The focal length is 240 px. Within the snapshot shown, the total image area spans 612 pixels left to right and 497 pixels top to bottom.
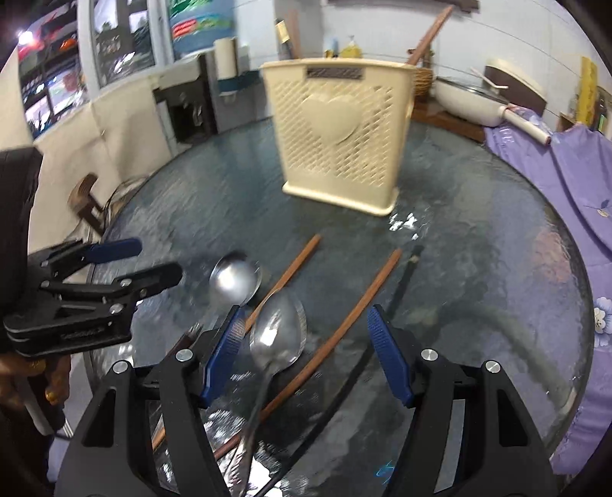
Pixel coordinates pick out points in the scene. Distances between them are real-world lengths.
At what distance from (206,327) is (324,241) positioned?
12.9 cm

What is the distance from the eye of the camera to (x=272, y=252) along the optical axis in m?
0.216

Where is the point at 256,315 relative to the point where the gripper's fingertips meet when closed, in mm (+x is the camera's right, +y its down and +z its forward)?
(-37, 15, 39)

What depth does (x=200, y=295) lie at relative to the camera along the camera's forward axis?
7.34 inches

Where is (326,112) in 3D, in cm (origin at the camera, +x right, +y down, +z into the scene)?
(1.9, -12.1, 18.7)

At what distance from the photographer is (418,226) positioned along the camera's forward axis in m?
0.228

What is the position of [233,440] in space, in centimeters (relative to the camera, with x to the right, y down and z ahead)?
(-4.4, 12.0, 10.3)

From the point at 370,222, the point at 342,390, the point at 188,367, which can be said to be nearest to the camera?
the point at 188,367

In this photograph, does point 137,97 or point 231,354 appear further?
point 137,97

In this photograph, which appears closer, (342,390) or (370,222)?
(342,390)

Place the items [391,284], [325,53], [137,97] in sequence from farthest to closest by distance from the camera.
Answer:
[325,53] → [137,97] → [391,284]

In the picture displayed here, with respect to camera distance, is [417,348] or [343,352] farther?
[343,352]

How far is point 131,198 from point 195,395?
402 millimetres

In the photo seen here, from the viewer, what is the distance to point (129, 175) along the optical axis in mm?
814

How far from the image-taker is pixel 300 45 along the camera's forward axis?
2.554 feet

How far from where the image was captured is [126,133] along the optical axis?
71.8cm

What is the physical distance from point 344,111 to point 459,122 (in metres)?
0.645

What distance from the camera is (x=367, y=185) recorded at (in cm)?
22.7

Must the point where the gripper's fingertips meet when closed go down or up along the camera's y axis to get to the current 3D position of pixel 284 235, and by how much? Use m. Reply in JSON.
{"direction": "up", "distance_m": 0.048}

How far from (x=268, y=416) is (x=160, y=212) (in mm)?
288

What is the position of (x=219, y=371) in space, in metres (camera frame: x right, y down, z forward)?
(-0.031, 0.045, 0.072)

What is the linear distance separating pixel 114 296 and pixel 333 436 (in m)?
0.149

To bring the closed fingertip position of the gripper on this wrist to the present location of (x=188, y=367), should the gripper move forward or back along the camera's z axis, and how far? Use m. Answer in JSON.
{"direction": "back", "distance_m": 0.063}

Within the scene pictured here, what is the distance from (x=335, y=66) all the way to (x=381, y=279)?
180mm

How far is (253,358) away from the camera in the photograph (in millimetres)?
146

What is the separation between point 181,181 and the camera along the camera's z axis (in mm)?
340

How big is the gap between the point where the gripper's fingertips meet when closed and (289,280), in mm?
66
